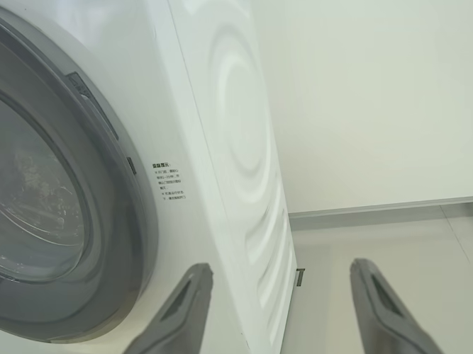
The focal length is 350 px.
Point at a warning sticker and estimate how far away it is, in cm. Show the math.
Position in the image: (167, 175)
Edge pixels: (164, 162), (173, 200)
Apparent size = sqrt((173 - 164)**2 + (200 - 162)**2) = 39 px
Actual size ~ 4.5 cm
Distance from the camera = focal length * actual size / apparent size = 350 * 4.5 / 39 = 40.4 cm
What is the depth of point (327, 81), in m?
0.94
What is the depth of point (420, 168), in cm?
102.8
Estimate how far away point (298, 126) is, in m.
1.01
